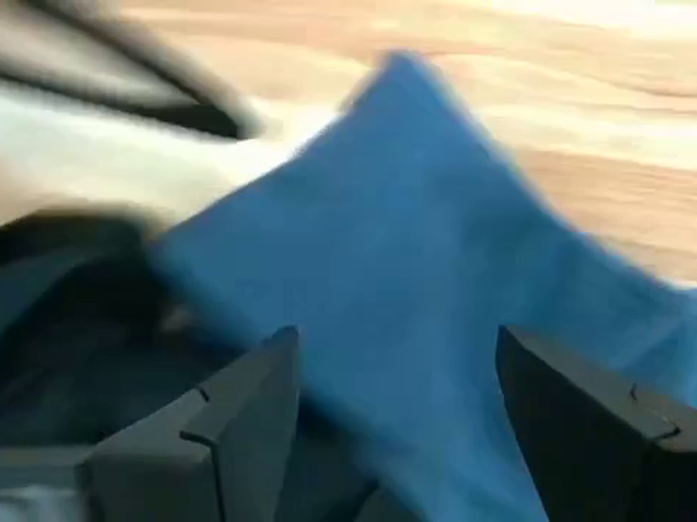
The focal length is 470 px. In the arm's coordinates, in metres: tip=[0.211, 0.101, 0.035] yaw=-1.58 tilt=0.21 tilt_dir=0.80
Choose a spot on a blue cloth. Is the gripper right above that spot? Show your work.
Blue cloth: pixel (440, 248)
Where the gripper would land: (413, 286)
Offset right in the image ≈ 0.009 m
Offset up in the image ≈ 0.013 m
Image right, in the arm's axes = (cos(yaw), sin(yaw)) = (cos(-1.58), sin(-1.58)) = (-0.009, -1.000)
Image up, in the arm's axes = (-sin(yaw), cos(yaw)) = (1.000, -0.009)
Move = offset right · image right + offset up · image up = 0.009 · (-0.009, -1.000) + 0.013 · (1.000, -0.009) = (0.013, -0.009) m
Target = tip + move = (0.211, 0.101) + (0.013, -0.009) = (0.224, 0.092) m
Length of the move = √(0.013² + (-0.009)²) = 0.016 m
Lined up (within 0.02 m)? 0.016 < 0.02, so yes
